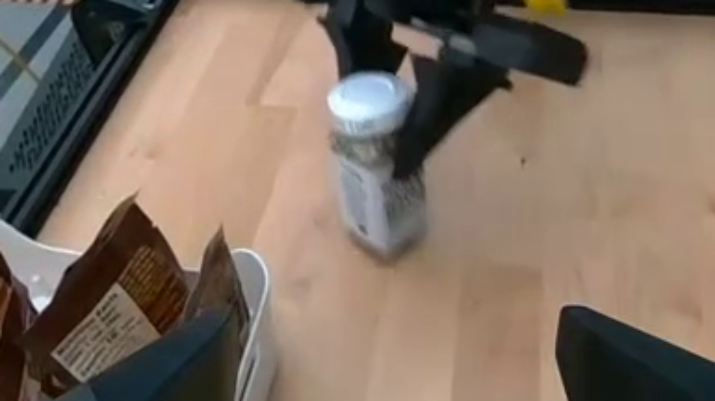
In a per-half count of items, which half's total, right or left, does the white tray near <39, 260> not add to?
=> right
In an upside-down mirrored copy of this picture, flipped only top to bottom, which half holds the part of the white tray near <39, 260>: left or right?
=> left
